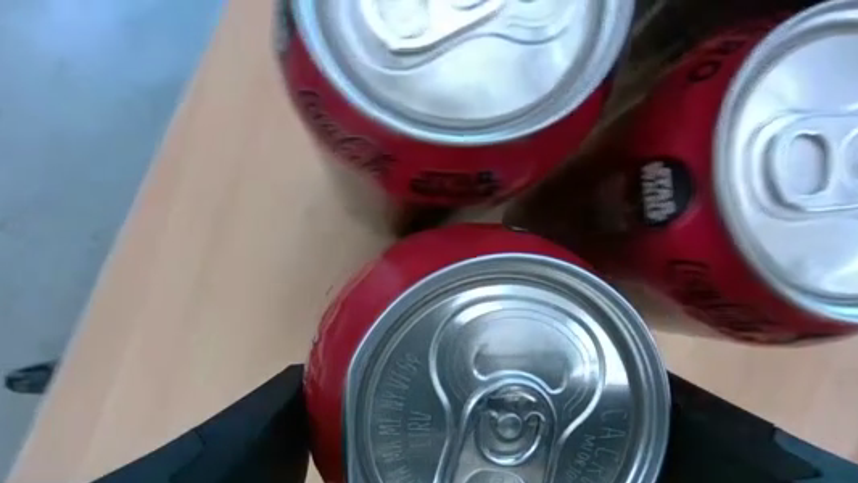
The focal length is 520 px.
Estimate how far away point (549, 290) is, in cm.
7.9
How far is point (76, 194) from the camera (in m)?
1.08
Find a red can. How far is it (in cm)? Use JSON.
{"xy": [738, 216], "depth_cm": 8.2}
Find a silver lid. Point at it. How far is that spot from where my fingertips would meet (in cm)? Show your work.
Where the fingertips would meet: pixel (452, 386), depth ≈ 11.0 cm
Silver lid: pixel (507, 400), depth ≈ 7.8 cm
Forward = object depth - fingertip depth = 7.8 - 11.0 = -3.2 cm
Right of the fingertips ≈ 0.6 cm
Down from the fingertips ≈ -0.3 cm
Distance = √(forward² + right² + down²) = √((-3.2)² + 0.6² + (-0.3)²) = 3.3 cm
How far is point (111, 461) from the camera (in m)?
0.20
